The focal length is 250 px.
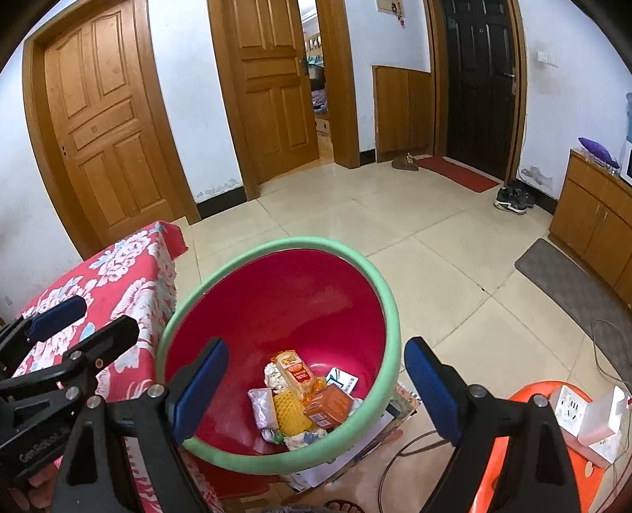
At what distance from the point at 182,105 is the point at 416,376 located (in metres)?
1.63

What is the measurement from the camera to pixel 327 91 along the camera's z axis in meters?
1.72

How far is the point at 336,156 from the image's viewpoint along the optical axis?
2081mm

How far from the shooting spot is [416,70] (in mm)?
1595

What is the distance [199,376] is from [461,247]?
1.23m

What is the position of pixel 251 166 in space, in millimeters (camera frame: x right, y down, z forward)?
(-432, -610, 1572)

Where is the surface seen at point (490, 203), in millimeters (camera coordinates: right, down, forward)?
(1189, -384, 1370)

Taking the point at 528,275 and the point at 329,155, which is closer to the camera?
the point at 528,275

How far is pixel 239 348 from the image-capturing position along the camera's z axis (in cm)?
33.5

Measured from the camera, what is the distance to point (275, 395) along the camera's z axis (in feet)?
1.17

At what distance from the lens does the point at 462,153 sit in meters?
1.96

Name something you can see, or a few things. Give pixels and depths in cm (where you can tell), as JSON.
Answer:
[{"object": "orange stool", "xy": [494, 478]}, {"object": "brown shoe", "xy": [404, 161], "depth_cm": 187.7}, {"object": "red bin", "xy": [274, 299], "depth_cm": 32.5}, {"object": "red doormat", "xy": [456, 173], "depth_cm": 178.0}, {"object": "grey mat", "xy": [566, 279]}, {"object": "floor", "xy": [416, 242], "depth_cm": 112.1}]

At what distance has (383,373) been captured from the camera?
6.11 inches

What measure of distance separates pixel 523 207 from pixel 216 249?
1.96 m

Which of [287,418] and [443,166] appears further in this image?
[443,166]

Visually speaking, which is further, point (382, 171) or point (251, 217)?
point (382, 171)

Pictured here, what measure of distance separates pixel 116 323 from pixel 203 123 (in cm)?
154.8

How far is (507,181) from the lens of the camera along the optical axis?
1.53m
